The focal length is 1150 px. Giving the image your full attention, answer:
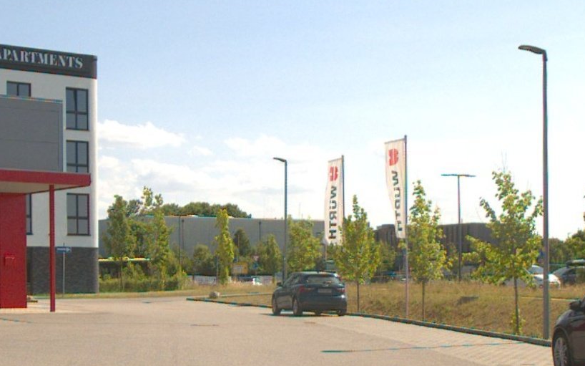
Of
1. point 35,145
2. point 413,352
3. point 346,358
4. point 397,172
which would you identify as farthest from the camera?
point 397,172

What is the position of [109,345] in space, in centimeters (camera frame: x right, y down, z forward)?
(-360, 304, 2247)

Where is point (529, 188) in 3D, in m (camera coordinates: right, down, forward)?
(7.60, 0.19, 38.05)

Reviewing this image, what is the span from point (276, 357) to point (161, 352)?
89.0 inches

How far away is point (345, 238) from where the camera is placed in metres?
54.8

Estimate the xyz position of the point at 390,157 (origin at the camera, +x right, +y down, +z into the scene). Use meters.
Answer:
(4.09, -1.02, 49.51)

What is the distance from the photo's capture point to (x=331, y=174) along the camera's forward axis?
184ft

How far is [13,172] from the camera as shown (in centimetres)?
3642

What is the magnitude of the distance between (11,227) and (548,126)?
22557mm

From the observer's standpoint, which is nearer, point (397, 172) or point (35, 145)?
point (35, 145)

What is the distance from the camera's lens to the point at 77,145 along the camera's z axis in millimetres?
72859

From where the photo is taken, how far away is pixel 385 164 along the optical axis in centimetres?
4972

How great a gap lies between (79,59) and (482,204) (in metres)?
41.6

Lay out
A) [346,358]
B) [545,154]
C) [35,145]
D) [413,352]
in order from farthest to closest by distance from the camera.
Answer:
[35,145], [545,154], [413,352], [346,358]

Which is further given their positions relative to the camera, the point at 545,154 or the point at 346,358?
the point at 545,154

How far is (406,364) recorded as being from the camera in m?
18.3

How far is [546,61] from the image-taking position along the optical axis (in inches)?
997

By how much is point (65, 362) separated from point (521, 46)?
12345 mm

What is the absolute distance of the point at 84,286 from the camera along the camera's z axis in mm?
72207

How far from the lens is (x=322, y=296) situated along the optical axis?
37.8m

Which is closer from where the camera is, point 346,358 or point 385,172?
point 346,358

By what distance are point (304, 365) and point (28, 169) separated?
2181 centimetres

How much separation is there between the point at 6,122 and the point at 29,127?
34.1 inches
